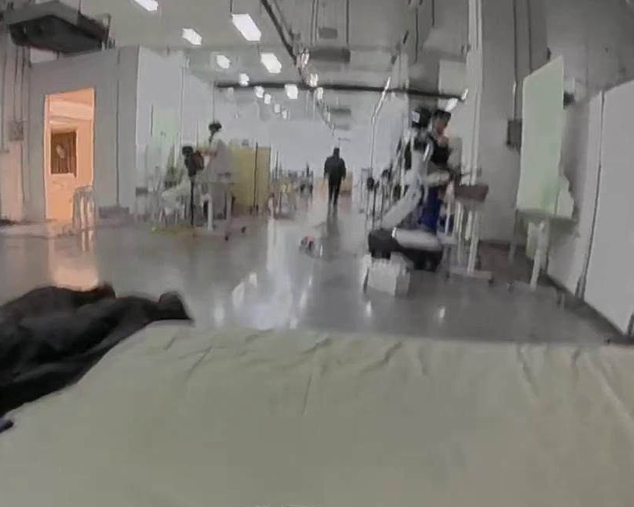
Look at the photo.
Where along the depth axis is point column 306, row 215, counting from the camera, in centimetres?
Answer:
699.8 centimetres
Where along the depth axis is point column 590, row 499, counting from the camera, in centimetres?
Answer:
45.3 centimetres
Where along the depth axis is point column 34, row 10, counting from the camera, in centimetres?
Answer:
508.6 centimetres
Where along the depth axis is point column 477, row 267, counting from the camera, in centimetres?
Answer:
442.5 centimetres
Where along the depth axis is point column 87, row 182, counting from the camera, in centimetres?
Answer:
680.3 centimetres
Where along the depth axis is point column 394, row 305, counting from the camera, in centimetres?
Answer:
304.2 centimetres
